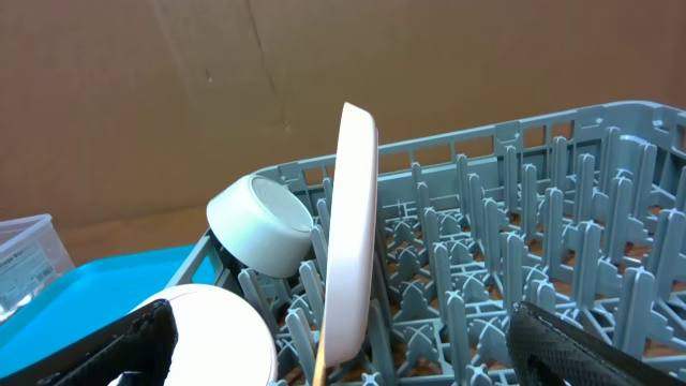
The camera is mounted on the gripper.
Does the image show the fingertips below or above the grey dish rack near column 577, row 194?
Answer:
Below.
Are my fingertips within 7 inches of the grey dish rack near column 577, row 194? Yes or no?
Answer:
No.
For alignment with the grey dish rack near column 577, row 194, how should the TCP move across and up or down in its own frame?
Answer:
Right: 9.7 inches; down: 3.2 inches.
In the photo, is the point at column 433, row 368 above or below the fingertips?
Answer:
Below.
